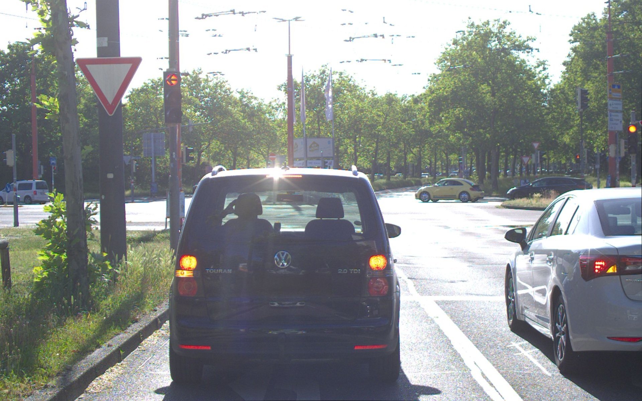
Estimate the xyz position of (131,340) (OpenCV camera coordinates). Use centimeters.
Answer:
(-167, 127, 1018)

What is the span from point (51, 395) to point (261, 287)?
160 centimetres

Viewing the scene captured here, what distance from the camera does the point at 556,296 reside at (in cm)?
951

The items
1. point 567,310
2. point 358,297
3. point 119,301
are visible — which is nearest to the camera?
point 358,297

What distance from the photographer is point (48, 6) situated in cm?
1224

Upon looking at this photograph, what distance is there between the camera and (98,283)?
1237 cm

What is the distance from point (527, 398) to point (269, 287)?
2.01 metres

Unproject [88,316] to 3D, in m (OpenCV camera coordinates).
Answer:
(-2.27, 1.18, 11.31)

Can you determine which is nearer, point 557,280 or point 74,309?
point 557,280

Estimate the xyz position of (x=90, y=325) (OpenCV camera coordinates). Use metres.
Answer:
(-2.09, 1.18, 10.50)

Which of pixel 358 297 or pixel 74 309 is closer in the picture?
pixel 358 297

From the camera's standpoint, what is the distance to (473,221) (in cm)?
4187

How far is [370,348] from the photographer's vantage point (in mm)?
7957

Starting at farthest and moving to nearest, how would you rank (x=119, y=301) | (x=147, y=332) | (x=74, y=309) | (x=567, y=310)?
(x=119, y=301) > (x=74, y=309) > (x=147, y=332) > (x=567, y=310)

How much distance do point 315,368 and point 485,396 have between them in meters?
1.42

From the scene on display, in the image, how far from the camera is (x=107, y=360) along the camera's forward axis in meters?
9.00

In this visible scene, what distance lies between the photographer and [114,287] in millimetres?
11943

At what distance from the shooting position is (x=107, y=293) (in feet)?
39.7

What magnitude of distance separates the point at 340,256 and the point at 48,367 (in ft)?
7.66

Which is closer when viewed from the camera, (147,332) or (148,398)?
(148,398)

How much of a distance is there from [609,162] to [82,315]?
7031 centimetres

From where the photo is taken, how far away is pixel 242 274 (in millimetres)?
7929

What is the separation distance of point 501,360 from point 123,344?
323cm
